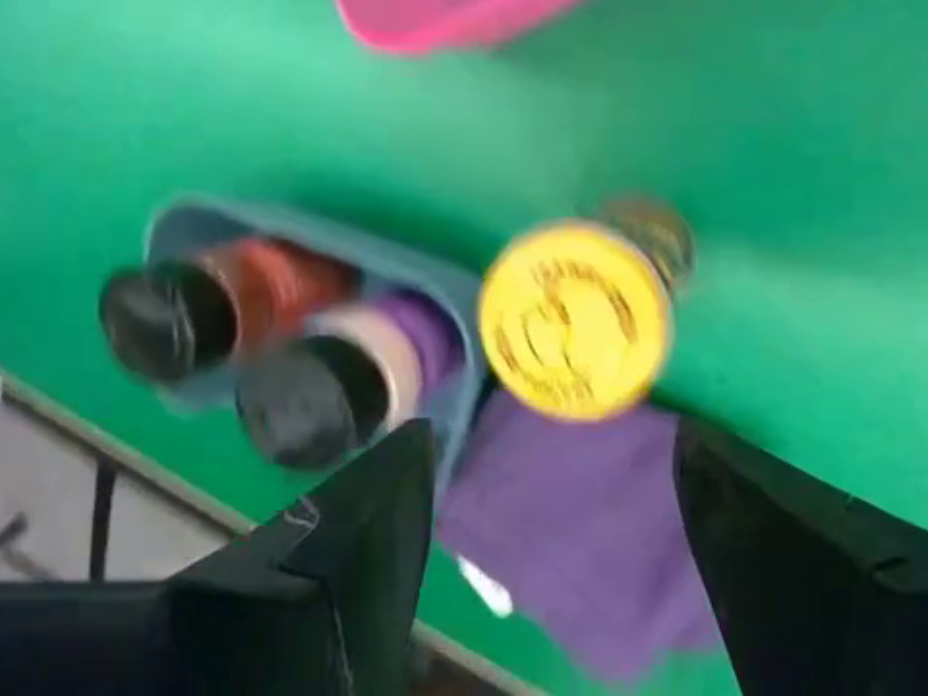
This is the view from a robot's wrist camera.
Q1. In this image, is the lid less than 1 inch from the tips of the fingers?
A1. No

